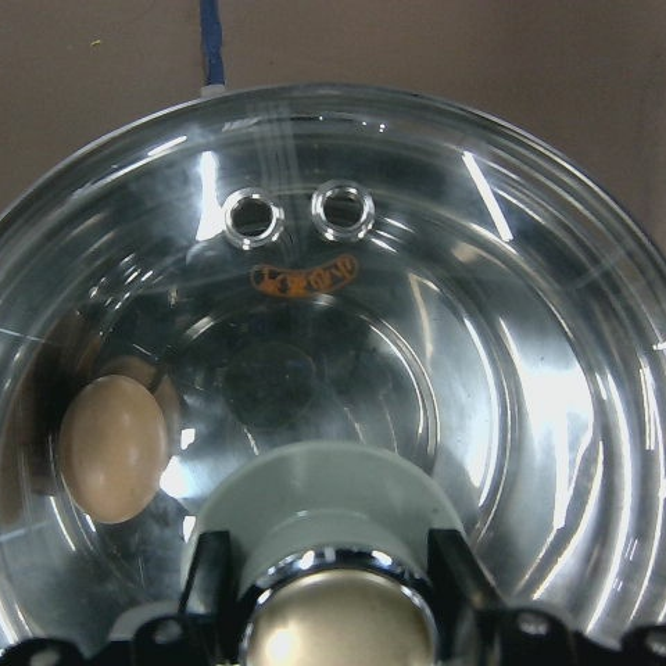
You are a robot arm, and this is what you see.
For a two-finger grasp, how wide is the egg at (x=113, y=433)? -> 0.042 m
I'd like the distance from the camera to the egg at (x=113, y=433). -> 0.250 m
